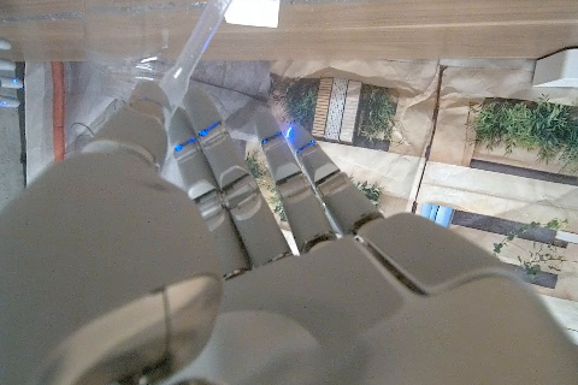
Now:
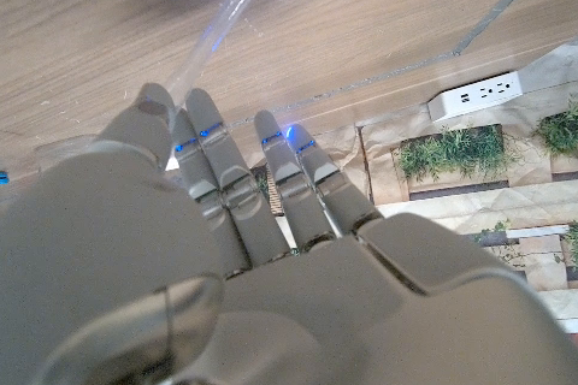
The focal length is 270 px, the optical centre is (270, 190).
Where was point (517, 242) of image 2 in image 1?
[564, 245]
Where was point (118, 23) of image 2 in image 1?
out of view
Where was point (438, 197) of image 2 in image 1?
[501, 173]
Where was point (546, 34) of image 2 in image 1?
out of view
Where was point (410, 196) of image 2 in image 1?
[471, 162]
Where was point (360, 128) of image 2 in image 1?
[443, 67]
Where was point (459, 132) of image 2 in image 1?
[558, 108]
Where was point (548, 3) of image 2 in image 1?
out of view
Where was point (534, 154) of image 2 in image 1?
out of view
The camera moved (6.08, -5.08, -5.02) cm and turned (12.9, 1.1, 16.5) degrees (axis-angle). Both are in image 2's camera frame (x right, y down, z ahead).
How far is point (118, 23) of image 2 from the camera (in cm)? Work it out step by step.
In image 1: out of view, so can't triangulate
Estimated depth ~ 16.7 cm
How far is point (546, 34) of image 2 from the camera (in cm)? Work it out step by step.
In image 1: out of view, so can't triangulate
Estimated depth ~ 37.1 cm
